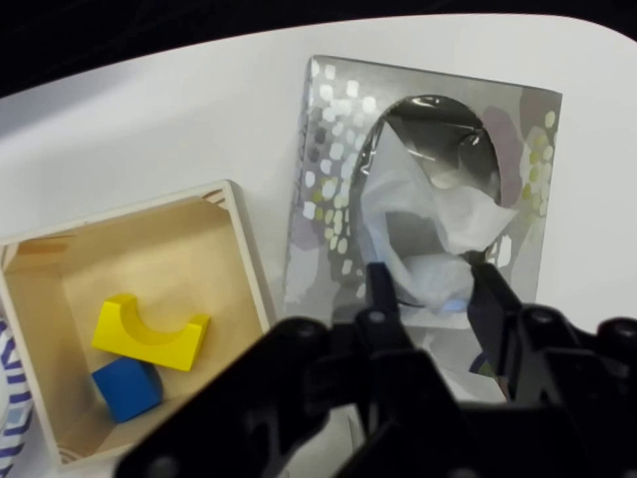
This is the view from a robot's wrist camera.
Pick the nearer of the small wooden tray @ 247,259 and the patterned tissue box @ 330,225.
The patterned tissue box, by the look of it.
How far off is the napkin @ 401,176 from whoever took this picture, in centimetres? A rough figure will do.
19 centimetres, roughly.
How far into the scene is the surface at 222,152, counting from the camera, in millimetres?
It's 334 millimetres away.
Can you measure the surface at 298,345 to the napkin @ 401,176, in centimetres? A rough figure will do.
It comes to 10 centimetres.
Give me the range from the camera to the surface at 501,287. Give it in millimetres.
Maybe 146 millimetres.
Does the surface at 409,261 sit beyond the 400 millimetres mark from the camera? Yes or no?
No
